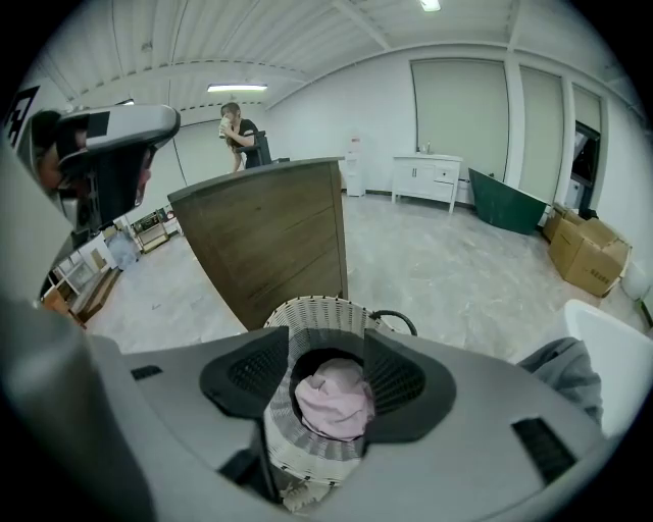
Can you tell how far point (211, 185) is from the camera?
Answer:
0.212 m.
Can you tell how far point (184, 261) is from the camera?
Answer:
1.677 m.
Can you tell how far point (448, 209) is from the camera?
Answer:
2.001 m.
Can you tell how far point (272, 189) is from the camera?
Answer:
0.324 m.
